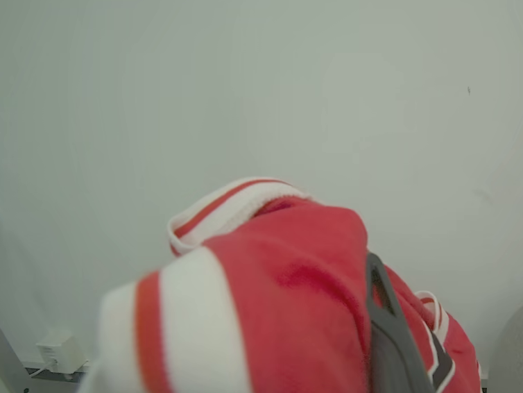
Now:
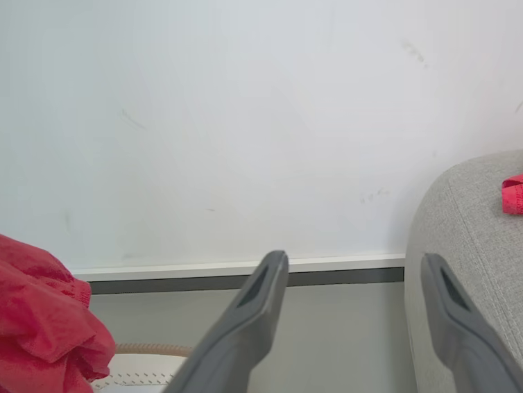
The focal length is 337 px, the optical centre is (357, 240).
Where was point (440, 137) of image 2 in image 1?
[515, 267]
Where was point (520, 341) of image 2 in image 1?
out of view
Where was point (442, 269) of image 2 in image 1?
moved
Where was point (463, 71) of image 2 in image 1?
out of view
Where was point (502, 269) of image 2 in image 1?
out of view
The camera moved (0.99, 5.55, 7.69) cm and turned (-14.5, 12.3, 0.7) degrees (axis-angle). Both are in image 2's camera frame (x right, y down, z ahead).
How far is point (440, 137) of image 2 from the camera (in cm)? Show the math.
In image 1: (515, 267)
Lens distortion: small
Without the rotation = (515, 267) rotated by (14.5, -12.3, -0.7) degrees = (435, 180)
Disparity in y = 180 - 137 = 43 px
Pixels from centre = 180 - 240 = -60 px
Depth = (focal length · move down - pixels from centre · move ahead) / disparity = (337 · 5.55 - (-60) · 7.69) / 43 = (1870.35 - (-461.4)) / 43 = 2331.75 / 43 = 54.2 cm
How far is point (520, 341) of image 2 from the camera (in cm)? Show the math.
In image 1: out of view, so can't triangulate
Estimated depth ≈ 21.7 cm
